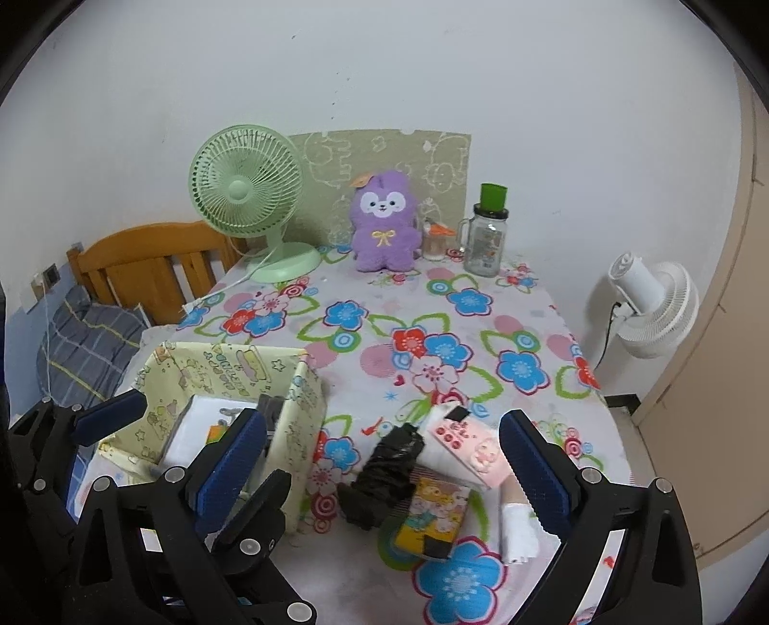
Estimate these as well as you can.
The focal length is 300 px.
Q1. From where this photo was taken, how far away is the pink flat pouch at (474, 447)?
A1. 26.3 centimeters.

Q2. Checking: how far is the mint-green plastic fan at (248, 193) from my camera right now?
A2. 42.2 centimeters.

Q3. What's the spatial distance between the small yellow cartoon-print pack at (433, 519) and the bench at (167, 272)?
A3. 97.2 centimeters.

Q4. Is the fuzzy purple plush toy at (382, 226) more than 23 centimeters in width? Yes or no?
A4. No.

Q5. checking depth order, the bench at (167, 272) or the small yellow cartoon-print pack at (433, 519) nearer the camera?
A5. The small yellow cartoon-print pack.

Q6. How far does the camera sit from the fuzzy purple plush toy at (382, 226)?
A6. 56.2 centimeters.

